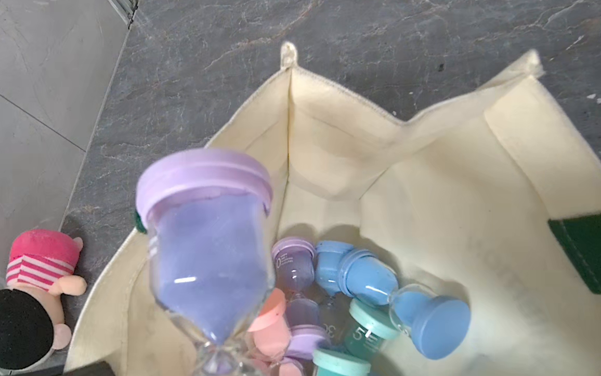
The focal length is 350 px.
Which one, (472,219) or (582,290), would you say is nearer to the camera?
(582,290)

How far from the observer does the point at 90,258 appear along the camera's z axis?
0.465 m

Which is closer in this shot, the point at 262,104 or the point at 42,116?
the point at 262,104

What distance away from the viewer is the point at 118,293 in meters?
0.159

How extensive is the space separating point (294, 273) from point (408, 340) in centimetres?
11.0

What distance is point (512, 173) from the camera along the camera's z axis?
197 mm

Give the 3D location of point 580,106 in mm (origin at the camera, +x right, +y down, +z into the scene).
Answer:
(253, -65, 380)

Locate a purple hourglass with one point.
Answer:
(210, 255)

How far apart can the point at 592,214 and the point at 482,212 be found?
65 millimetres

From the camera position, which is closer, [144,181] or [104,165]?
[144,181]

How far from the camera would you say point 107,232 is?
1.560ft

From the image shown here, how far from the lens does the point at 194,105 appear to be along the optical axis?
521mm

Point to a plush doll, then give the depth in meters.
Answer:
(26, 293), 0.379 meters

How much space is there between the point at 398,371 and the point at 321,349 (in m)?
0.065

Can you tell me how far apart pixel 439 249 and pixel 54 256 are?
44.6 cm

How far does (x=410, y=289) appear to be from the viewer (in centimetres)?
27.4

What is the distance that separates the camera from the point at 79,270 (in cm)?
45.9

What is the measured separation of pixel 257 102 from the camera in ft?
0.555

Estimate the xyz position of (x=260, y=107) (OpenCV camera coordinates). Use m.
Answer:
(-0.021, -0.035, 0.173)
